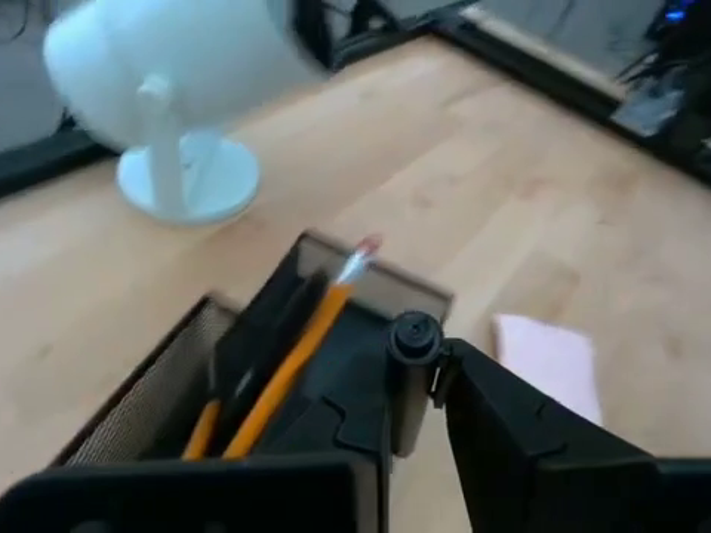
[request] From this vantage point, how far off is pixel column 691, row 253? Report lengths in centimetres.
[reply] 46.3 cm
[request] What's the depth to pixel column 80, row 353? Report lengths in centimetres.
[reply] 27.8 cm
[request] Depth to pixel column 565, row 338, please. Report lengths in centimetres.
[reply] 35.3 cm
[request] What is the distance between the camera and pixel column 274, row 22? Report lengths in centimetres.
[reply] 24.4 cm
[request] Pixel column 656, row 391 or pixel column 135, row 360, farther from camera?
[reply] pixel column 656, row 391
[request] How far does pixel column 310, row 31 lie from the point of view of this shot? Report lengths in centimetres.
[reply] 31.7 cm
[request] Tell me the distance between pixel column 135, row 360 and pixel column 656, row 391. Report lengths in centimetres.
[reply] 35.5 cm
